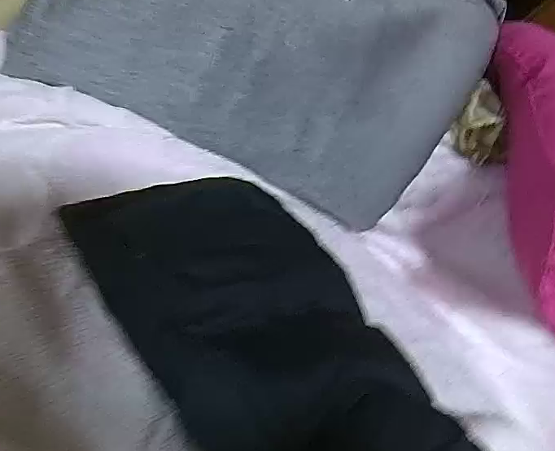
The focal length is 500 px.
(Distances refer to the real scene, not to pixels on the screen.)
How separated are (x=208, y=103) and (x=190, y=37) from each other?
0.033m

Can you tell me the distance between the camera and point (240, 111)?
0.232 meters

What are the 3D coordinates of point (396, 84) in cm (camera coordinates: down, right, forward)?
(-8.6, 6.9, 27.9)

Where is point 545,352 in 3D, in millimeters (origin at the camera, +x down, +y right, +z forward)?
(86, 215, 344)

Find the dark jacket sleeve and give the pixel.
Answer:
(277,371)

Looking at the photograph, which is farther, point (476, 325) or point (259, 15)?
point (476, 325)

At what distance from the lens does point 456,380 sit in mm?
244

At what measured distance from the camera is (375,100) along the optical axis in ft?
0.888

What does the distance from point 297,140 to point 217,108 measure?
1.76 inches

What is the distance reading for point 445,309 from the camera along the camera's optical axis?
0.954 ft

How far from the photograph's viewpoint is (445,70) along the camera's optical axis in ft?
1.019

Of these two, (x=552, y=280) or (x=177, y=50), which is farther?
(x=552, y=280)

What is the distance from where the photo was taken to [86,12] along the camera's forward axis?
195mm

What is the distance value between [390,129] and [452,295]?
0.388ft

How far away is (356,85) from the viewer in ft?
0.862

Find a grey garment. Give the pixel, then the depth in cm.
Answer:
[277, 36], 23.7 cm

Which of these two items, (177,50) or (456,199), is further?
(456,199)

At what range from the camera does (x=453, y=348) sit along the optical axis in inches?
10.42

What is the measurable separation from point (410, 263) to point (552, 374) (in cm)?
17.5
